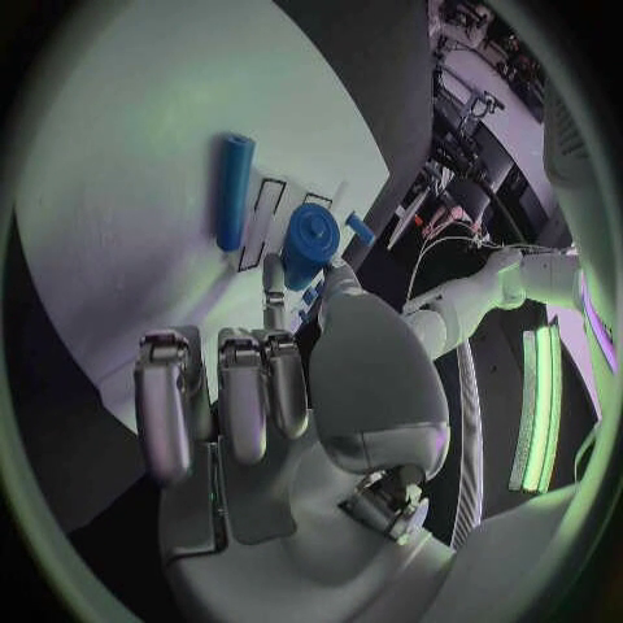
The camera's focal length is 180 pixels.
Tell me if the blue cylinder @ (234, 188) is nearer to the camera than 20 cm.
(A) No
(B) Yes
B
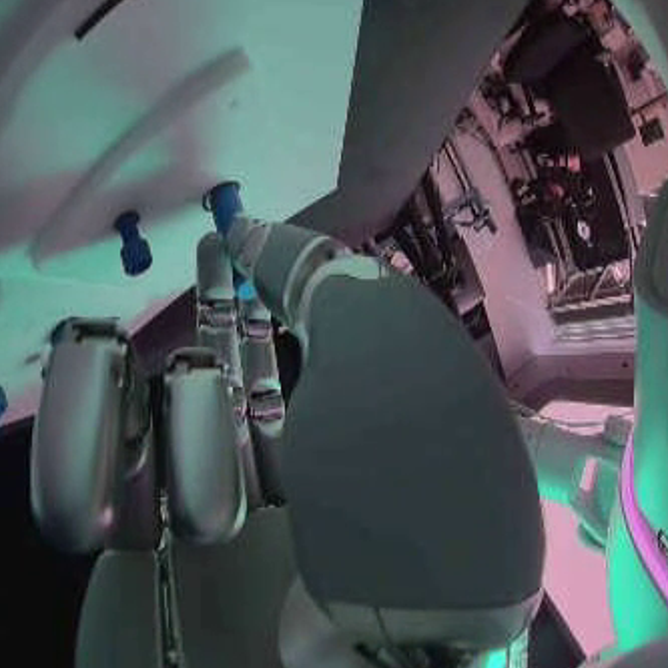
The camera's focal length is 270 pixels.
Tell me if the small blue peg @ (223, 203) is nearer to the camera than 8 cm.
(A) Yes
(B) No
B
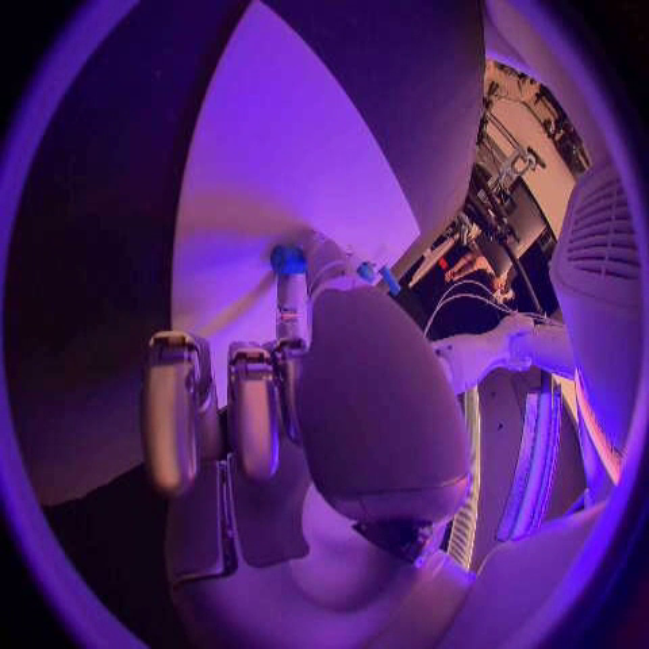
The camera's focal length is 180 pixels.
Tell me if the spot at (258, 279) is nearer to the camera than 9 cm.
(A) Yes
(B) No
B
